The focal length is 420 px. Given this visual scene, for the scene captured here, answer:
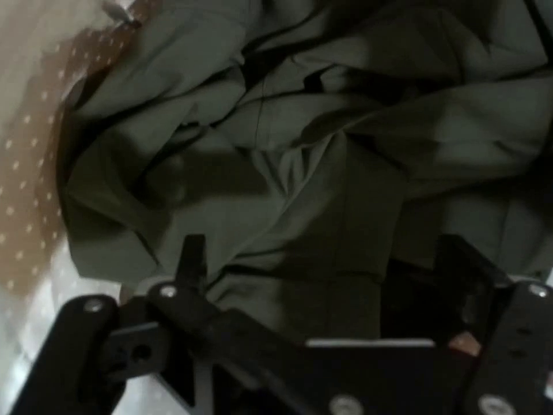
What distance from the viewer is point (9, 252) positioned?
0.220 meters

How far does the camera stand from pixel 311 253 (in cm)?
28.9

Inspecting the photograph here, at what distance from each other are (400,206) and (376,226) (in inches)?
0.84

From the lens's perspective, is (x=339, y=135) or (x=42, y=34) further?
(x=339, y=135)

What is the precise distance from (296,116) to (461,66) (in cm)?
10.0

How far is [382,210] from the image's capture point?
287 millimetres

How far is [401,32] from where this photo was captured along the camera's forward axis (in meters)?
0.253

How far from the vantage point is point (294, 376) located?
0.250ft

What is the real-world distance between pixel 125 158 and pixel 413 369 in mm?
202

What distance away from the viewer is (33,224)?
23.4 centimetres

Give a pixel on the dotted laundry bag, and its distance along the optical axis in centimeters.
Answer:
(17, 222), 22.1 centimeters

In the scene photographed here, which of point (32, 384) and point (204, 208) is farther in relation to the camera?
point (204, 208)

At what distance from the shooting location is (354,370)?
8.9cm

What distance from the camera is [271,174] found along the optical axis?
0.281 m

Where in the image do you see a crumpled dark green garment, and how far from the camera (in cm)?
(320,167), 28.2 cm

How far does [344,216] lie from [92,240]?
6.60 inches

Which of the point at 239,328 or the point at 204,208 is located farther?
the point at 204,208

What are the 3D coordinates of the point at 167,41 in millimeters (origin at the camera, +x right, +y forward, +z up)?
(-64, 245, 98)

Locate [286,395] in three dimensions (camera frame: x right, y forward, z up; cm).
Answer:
(0.2, 7.3, -3.2)
